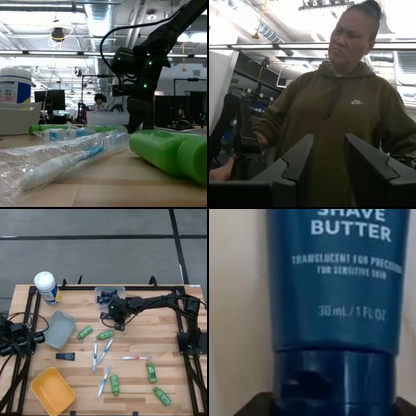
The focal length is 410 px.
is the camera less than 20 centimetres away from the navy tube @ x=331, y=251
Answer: Yes
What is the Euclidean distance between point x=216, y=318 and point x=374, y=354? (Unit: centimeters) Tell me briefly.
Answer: Close to 4 centimetres.
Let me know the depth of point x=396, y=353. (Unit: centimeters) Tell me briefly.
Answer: 10 centimetres from the camera.
